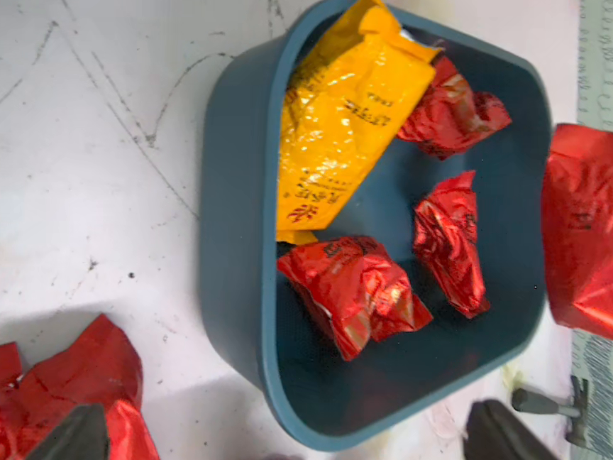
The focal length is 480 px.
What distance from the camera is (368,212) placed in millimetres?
292

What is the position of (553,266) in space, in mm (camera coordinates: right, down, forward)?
(102, 13, 206)

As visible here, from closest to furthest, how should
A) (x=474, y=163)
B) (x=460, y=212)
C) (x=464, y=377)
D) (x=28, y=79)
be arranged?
(x=28, y=79) < (x=464, y=377) < (x=460, y=212) < (x=474, y=163)

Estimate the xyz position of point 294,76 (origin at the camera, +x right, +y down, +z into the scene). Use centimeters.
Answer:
(-0.5, -5.8, 18.4)

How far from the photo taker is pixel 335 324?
22.4cm

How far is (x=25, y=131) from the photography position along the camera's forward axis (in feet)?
0.530

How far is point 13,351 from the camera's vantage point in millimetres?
167

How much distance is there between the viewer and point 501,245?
345mm

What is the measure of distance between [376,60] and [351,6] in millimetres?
21

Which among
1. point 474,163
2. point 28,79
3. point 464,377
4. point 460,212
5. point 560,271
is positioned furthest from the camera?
point 474,163

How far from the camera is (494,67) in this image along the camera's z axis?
0.905ft

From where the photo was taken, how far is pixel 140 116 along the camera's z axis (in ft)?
0.622

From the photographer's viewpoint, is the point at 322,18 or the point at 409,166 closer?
the point at 322,18

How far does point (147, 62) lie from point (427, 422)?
0.987 feet

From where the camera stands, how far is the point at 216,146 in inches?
7.68

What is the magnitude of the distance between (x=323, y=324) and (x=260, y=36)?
133 millimetres

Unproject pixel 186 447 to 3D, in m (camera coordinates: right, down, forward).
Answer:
(-0.054, 0.089, 0.225)

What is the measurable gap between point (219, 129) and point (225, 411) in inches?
4.98

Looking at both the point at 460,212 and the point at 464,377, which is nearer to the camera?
the point at 464,377

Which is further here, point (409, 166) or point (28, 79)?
point (409, 166)

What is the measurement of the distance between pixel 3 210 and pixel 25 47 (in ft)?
0.177

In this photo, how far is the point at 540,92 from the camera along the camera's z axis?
11.84 inches

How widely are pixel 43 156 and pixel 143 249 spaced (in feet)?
0.171
